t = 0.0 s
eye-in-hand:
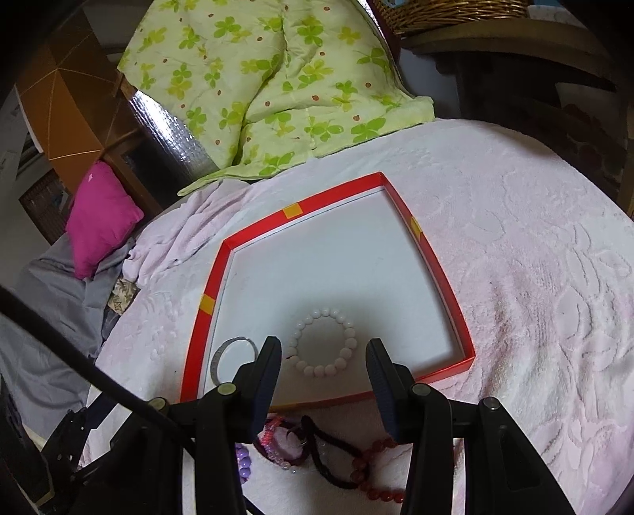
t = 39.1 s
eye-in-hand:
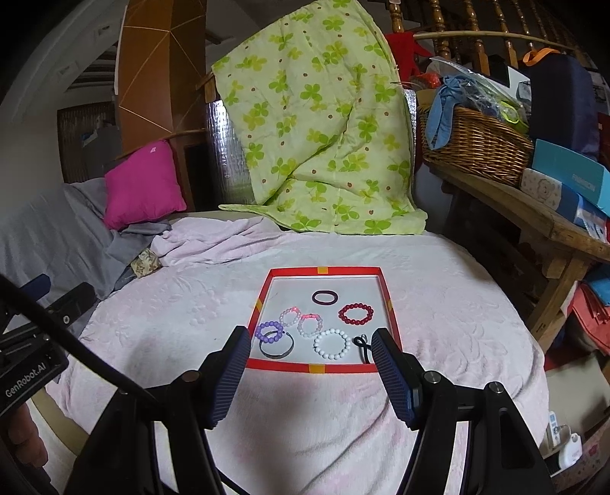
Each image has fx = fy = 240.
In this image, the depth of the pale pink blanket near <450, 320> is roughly 42.7cm.
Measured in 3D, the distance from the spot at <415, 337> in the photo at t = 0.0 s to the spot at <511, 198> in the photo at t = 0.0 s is 22.6cm.
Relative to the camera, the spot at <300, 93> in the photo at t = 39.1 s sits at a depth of 78.8cm.
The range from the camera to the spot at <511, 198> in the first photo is 22.5cm.
